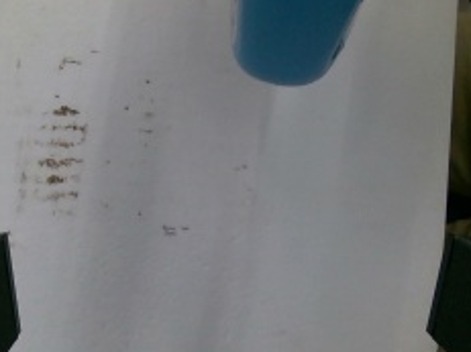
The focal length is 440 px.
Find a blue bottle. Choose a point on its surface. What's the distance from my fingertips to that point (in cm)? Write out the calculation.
Where the fingertips would meet: at (221, 269), depth ~ 11.4 cm
Blue bottle: at (290, 27), depth ~ 14.7 cm
Ahead = object depth - fingertip depth = 14.7 - 11.4 = 3.3 cm
Right of the fingertips ~ 2.6 cm
Down from the fingertips ~ -7.8 cm
Straight-line distance = sqrt(ahead**2 + right**2 + down**2) = sqrt(3.3**2 + 2.6**2 + (-7.8)**2) = 8.9 cm
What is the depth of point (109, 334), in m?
0.269
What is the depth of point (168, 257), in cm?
27.0
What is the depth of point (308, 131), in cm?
27.0
